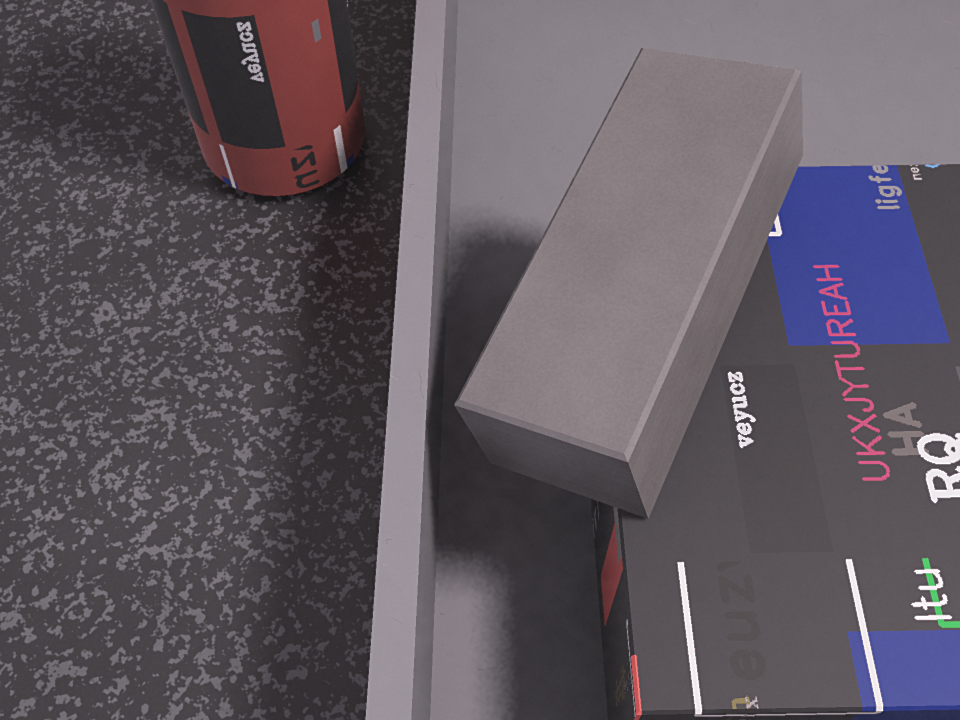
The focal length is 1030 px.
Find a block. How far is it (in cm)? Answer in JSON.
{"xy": [638, 278], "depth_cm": 25.6}
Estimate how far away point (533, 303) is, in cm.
26.1
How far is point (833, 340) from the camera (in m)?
0.292
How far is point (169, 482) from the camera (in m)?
0.338
